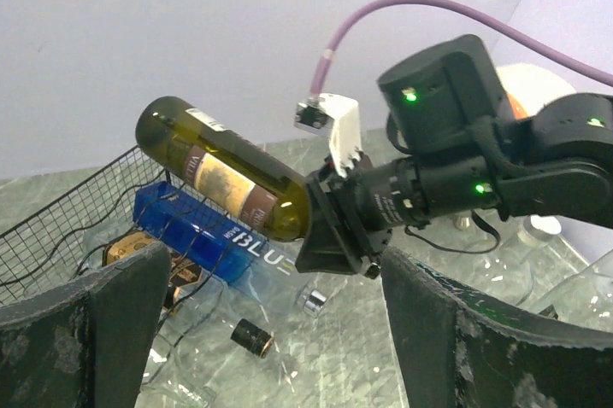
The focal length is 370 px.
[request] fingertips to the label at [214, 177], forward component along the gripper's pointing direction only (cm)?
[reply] 17.0 cm.
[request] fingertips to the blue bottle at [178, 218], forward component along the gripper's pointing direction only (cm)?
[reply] 23.2 cm.
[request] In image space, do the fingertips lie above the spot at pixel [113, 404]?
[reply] Yes.
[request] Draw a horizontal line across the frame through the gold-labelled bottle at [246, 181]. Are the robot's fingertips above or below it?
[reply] Below.
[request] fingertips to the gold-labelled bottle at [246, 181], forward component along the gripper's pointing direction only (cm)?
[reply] 16.4 cm.
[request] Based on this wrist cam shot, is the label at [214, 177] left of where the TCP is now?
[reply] Yes.
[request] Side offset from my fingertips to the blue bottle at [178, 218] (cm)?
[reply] Left by 15.3 cm.
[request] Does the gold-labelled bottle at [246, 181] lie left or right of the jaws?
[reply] Left.
